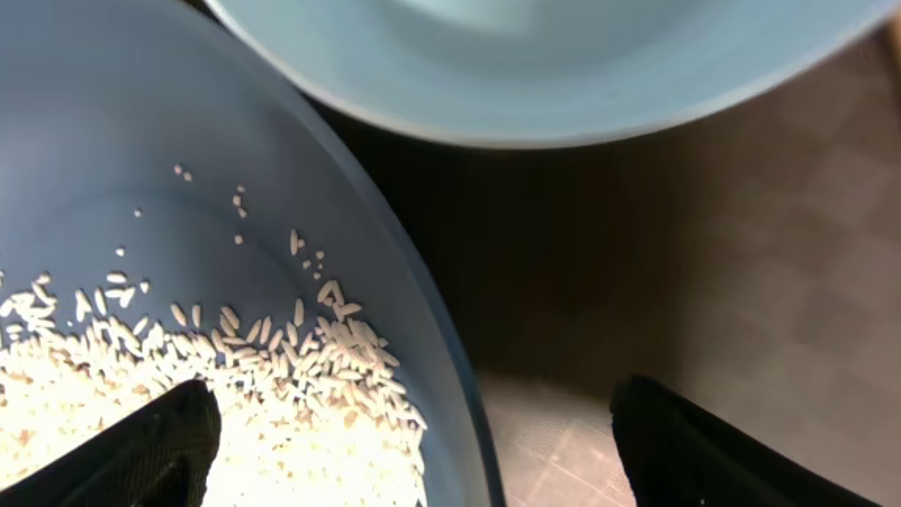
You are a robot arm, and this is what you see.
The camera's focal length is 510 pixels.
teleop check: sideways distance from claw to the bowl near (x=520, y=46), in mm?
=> 24 mm to the right
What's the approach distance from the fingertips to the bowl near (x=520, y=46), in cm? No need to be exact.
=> 4 cm
